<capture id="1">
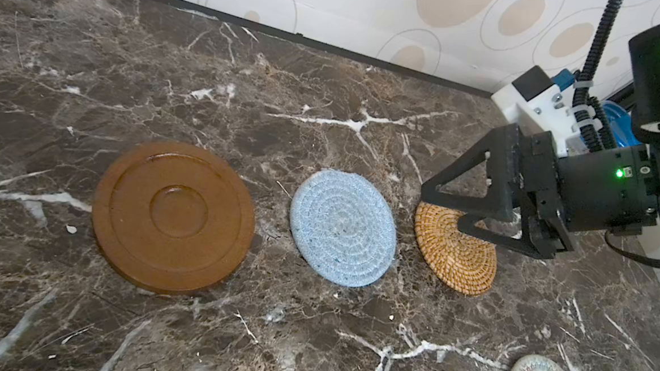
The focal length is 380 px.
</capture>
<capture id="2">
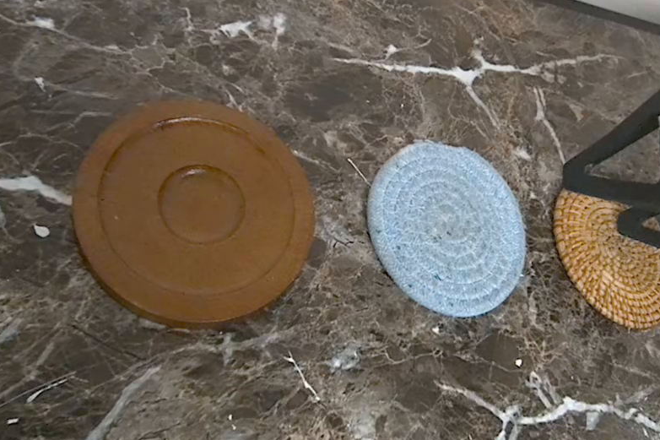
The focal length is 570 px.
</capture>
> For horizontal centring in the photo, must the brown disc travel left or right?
left
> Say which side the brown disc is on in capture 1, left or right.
right
